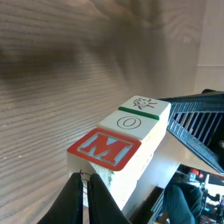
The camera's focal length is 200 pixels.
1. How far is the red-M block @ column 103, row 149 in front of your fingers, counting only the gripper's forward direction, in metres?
0.013 metres
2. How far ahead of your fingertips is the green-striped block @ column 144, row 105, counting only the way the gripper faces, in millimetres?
63 millimetres
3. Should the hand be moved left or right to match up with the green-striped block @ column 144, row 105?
right
